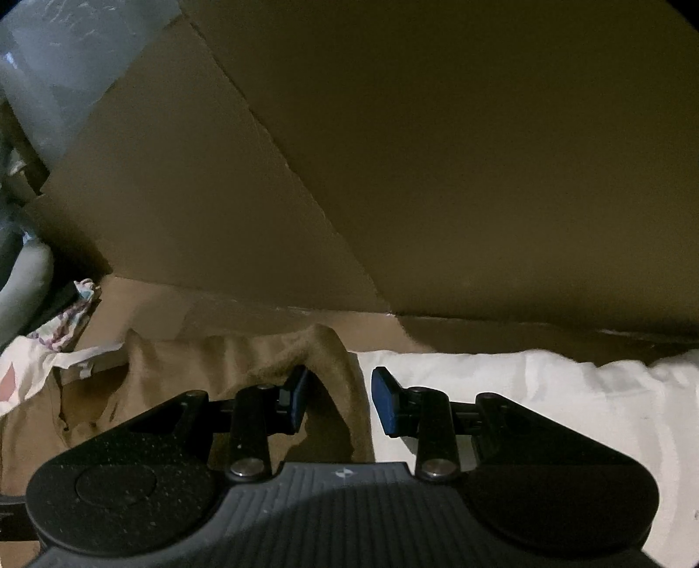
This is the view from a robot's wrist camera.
Question: Which is at less depth: the spot at [84, 345] or the spot at [562, 154]? Tell me briefly.
Answer: Should be the spot at [562, 154].

Question: What's the distance to the spot at [530, 299] from the camera position? Answer in a sentence.
Answer: Its depth is about 150 millimeters.

Question: Can you measure the spot at [562, 154] to the spot at [282, 292]? Answer in a sentence.
Answer: I'd say 208 millimeters.

Question: Does the spot at [448, 239] appear closer to the camera than the spot at [282, 292] in this picture?
Answer: Yep.

Question: How far back from the lens is the spot at [143, 374]? Tell me briefly.
Answer: Somewhere near 217 millimeters.

Question: What's the z-distance of the spot at [329, 530] from the camera? Answer in a sentence.
Answer: The spot at [329, 530] sits about 42 millimeters away.

